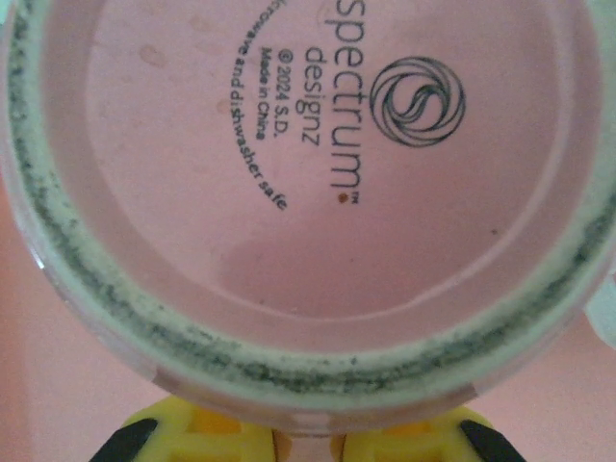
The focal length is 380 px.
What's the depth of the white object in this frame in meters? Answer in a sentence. The depth is 0.148 m.
